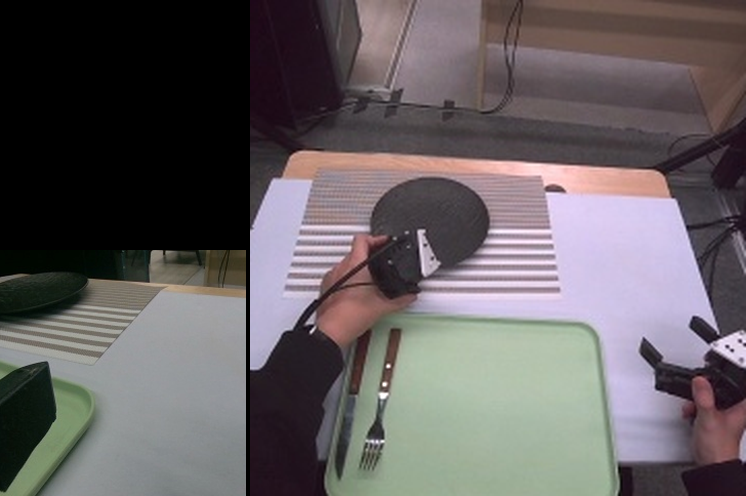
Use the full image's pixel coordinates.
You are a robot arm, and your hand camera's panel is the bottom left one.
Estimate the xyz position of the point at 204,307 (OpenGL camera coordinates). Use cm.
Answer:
(13.2, 10.5, -34.7)

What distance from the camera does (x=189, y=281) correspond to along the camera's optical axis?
2.529 metres

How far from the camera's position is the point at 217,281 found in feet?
4.551

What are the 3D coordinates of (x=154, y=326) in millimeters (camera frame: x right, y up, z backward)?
(46, 67, -319)

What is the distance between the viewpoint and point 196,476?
146 mm

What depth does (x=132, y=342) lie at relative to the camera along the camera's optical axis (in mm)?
292

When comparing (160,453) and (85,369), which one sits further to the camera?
(85,369)

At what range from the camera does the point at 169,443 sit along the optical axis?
170 millimetres

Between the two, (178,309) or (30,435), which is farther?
(178,309)

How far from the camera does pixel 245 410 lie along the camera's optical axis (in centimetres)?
18.1

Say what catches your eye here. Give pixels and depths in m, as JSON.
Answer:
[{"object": "plate", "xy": [28, 288], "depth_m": 0.483}, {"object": "light green tray", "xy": [80, 399], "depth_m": 0.215}]

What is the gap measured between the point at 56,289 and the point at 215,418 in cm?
41.0

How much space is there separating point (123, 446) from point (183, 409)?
0.203 ft

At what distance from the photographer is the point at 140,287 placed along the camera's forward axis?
1.496 ft

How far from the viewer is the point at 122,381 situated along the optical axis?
0.770ft

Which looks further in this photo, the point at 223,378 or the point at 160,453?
the point at 223,378

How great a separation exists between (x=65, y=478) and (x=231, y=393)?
6.18 inches
